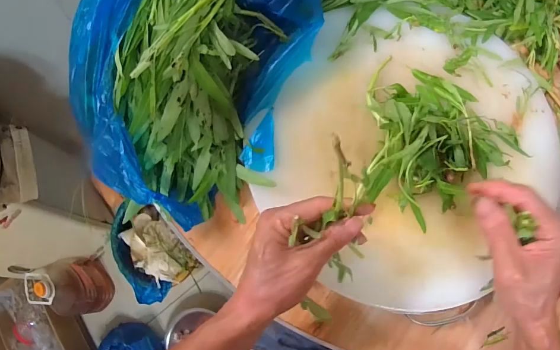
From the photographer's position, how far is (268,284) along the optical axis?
0.968ft

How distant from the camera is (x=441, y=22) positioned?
1.491ft

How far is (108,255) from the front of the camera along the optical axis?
46.47 inches

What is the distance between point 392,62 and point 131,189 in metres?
0.358

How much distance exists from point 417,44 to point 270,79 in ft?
0.695

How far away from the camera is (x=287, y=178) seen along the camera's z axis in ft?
1.354

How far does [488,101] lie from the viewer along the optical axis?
0.425 meters

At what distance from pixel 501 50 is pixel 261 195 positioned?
0.395 m

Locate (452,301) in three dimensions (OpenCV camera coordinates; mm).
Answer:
(193, 152, 373)

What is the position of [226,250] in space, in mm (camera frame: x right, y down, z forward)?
(-66, 91, 435)

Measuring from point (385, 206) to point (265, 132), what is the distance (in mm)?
166

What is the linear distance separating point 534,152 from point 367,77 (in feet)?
0.813

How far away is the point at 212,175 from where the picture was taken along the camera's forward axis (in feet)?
1.431

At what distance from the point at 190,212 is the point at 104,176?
0.112 m

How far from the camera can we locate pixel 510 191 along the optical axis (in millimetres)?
231

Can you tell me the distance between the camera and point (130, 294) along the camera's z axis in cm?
116.6

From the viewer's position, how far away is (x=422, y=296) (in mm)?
379

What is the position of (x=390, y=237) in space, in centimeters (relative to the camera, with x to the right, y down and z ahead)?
(12.3, 7.2, 39.7)
